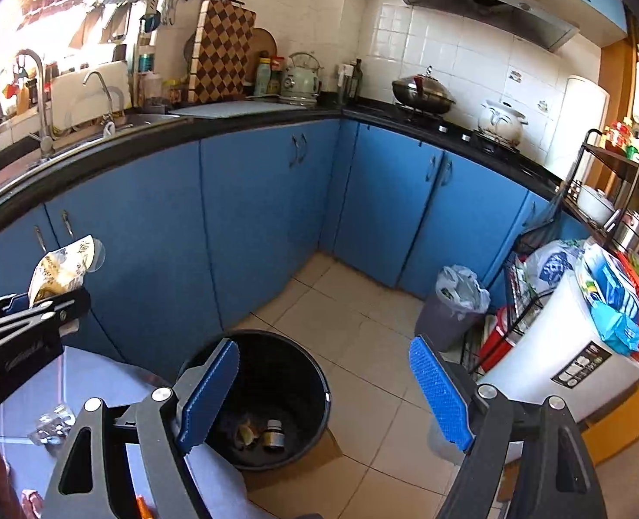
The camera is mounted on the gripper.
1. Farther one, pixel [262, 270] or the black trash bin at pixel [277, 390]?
pixel [262, 270]
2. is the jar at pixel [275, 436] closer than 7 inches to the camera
no
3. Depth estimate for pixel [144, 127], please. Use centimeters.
approximately 44.1 centimeters
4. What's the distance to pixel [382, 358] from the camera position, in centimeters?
approximately 100.5 centimeters
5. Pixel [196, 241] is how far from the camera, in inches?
approximately 25.9 inches
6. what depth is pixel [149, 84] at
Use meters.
approximately 0.651 meters
